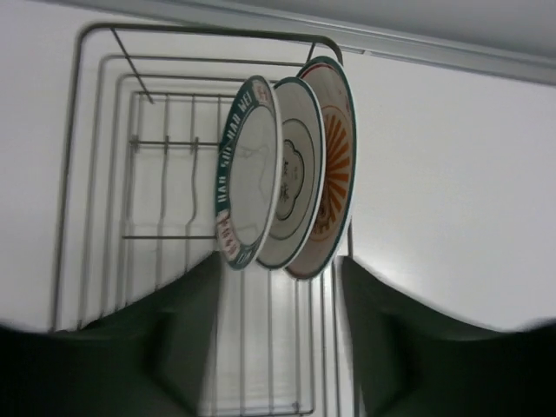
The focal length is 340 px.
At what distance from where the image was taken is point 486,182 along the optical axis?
1.501 feet

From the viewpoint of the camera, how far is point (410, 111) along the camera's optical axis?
0.461 meters

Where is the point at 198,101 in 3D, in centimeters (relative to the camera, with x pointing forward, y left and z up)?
(42.8, 10.8, 14.0)

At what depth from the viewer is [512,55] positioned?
50.1 centimetres

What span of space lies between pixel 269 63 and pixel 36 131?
294 mm

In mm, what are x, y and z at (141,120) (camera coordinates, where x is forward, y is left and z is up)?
(416, 175, 113)

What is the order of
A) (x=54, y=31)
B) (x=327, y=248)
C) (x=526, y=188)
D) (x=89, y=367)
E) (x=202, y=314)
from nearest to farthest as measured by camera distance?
(x=89, y=367) → (x=202, y=314) → (x=327, y=248) → (x=54, y=31) → (x=526, y=188)

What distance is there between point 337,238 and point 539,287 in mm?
365

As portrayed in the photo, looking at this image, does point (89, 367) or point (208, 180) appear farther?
point (208, 180)

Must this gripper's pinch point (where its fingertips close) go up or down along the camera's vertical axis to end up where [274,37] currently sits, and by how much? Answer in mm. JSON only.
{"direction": "up", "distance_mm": 195}

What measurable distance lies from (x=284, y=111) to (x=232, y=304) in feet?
0.726

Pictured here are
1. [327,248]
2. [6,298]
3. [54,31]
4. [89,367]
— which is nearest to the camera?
[89,367]

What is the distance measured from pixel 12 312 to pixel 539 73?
754mm

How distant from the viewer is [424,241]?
433 mm

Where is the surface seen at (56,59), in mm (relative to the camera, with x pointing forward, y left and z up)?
(415, 281, 188)

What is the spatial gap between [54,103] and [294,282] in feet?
1.178

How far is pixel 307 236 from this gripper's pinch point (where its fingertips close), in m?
0.110

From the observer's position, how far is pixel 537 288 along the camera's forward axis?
0.440m

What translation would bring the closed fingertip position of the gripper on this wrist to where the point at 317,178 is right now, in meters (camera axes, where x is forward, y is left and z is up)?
(0.103, -0.027, 0.047)

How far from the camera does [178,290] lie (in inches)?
3.89

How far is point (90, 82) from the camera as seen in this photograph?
0.416 metres

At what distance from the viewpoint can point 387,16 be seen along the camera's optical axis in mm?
477

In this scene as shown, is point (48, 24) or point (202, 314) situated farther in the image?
point (48, 24)

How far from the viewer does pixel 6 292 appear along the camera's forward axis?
368 millimetres

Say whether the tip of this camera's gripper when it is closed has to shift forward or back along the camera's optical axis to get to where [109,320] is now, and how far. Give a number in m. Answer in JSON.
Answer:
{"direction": "back", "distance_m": 0.071}
